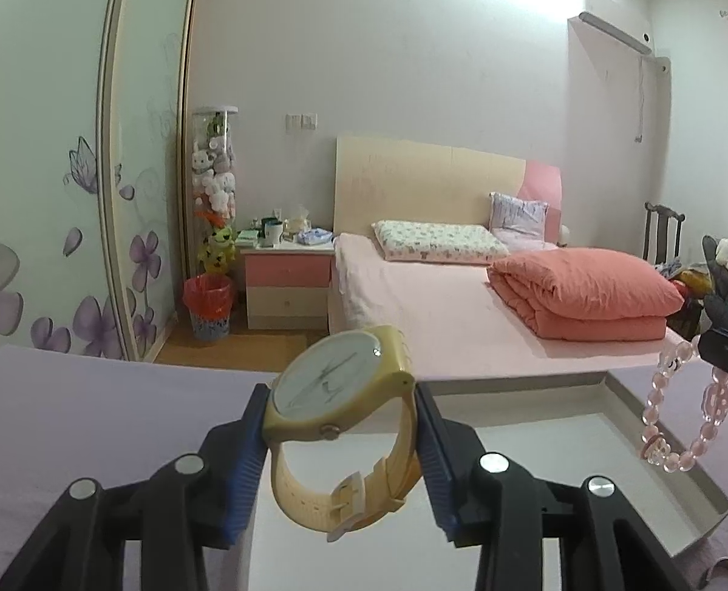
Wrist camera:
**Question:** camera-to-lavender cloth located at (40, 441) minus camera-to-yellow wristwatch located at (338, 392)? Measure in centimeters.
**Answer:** 10cm

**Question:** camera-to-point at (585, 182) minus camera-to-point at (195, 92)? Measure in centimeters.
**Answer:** 51cm

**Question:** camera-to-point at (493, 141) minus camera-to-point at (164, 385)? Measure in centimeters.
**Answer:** 177cm

